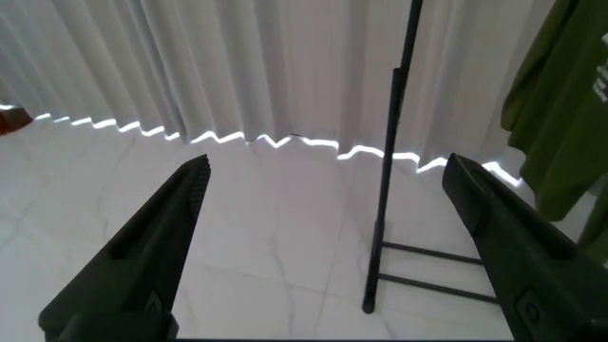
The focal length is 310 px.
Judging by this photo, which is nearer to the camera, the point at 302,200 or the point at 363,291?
the point at 363,291

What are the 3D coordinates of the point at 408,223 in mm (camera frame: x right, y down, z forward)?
(462, 212, 1287)

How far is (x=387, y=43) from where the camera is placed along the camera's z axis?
1259 millimetres

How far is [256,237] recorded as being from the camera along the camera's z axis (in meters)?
1.293

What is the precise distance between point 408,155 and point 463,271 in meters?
0.645

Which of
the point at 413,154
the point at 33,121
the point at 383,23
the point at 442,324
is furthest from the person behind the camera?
the point at 33,121

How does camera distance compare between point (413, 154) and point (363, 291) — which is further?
point (413, 154)

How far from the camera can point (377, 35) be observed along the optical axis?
1250mm

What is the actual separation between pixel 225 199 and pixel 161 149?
0.635 m

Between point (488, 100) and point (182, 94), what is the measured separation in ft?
4.799

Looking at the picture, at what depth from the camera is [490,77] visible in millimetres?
1203

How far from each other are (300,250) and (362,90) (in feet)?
2.570

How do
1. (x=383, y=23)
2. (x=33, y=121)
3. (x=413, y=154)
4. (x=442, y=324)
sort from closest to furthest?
(x=442, y=324)
(x=383, y=23)
(x=413, y=154)
(x=33, y=121)

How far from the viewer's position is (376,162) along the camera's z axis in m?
1.578

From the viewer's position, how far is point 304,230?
4.275 ft

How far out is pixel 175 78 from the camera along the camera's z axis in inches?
61.49

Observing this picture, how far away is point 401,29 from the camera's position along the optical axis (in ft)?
3.941

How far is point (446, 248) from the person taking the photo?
3.894 feet

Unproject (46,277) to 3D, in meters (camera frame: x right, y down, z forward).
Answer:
(-1.002, 0.413, 1.204)

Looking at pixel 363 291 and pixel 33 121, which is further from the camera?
pixel 33 121

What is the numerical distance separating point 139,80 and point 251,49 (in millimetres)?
703

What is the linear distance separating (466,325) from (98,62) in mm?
2056

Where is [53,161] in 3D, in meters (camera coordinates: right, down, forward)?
(-1.434, -0.069, 1.775)
